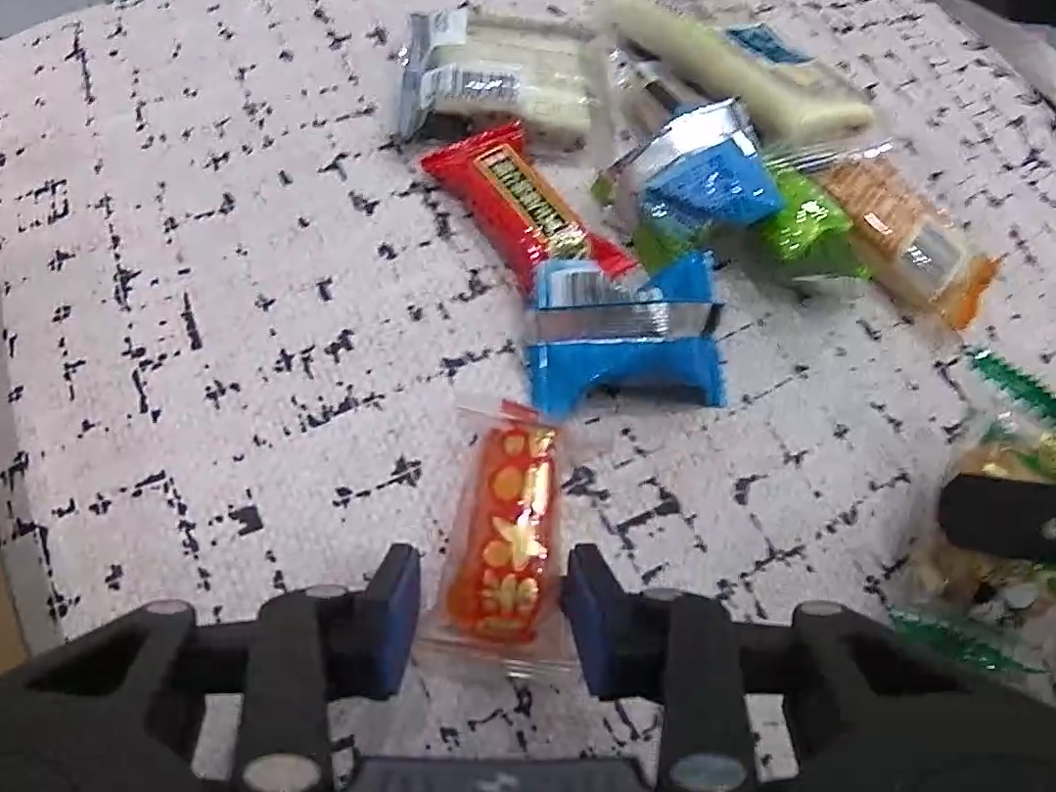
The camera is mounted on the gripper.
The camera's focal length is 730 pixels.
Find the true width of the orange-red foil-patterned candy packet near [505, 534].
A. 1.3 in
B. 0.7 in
B
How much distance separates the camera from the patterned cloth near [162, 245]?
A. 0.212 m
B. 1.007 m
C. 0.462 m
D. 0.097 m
A
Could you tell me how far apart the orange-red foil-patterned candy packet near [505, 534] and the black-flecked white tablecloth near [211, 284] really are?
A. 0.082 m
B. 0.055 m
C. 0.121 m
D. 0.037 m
C
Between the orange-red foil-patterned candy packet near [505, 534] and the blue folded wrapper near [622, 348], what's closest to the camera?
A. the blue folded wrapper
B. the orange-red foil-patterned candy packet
B
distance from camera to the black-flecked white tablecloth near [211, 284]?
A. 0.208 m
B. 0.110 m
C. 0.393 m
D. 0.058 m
A
